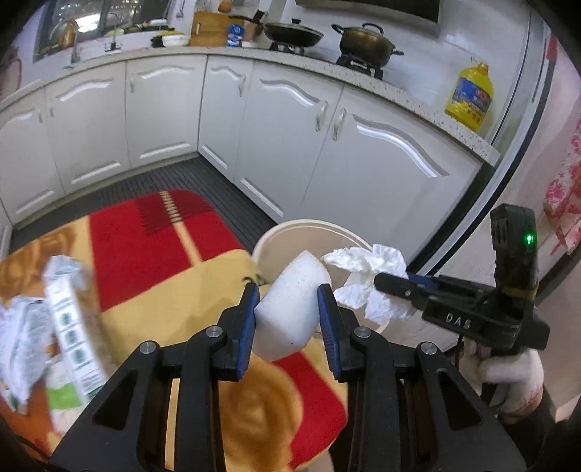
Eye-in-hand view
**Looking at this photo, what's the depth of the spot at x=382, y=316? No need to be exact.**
19 centimetres.

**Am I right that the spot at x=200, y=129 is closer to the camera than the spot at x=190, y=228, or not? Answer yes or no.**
No.

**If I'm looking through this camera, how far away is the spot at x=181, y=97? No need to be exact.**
97 centimetres.

